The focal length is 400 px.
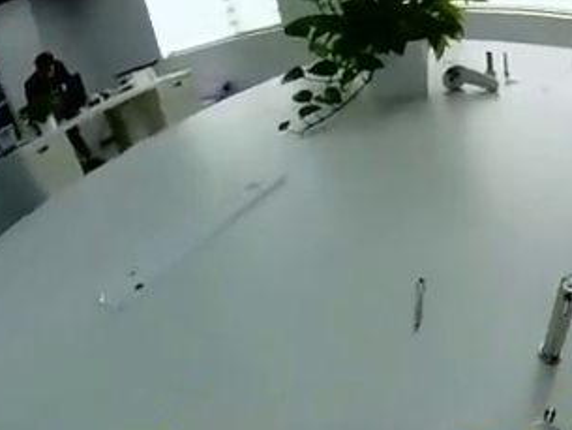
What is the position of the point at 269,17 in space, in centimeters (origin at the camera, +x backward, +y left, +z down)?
(-288.5, 14.3, -157.6)

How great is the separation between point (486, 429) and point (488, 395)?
0.97 inches

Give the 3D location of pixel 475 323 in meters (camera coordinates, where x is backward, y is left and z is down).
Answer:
(-0.253, -0.136, 0.074)

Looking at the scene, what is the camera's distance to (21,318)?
40.5 centimetres

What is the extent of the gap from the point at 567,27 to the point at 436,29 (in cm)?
169.4

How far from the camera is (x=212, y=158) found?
709 mm

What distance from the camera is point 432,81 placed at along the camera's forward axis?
0.915m

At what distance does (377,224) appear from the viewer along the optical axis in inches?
15.51

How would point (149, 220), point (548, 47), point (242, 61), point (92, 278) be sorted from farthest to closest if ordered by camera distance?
point (242, 61) → point (548, 47) → point (149, 220) → point (92, 278)

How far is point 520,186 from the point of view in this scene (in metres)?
0.400

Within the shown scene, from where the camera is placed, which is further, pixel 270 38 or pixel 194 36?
pixel 194 36

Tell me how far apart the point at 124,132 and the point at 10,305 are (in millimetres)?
3263

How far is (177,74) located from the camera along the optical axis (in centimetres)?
303.8

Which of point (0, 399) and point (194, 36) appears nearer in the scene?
point (0, 399)

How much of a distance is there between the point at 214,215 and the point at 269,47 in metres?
2.789

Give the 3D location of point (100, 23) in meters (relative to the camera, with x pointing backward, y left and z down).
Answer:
(-3.976, 2.183, -2.354)

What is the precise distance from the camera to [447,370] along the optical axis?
22.5cm

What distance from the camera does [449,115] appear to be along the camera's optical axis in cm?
65.7

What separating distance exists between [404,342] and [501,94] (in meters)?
0.718

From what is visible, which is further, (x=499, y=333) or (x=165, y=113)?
(x=165, y=113)

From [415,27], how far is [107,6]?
4.365 m

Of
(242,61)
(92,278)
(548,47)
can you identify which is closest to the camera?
(92,278)

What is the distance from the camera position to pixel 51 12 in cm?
396.2
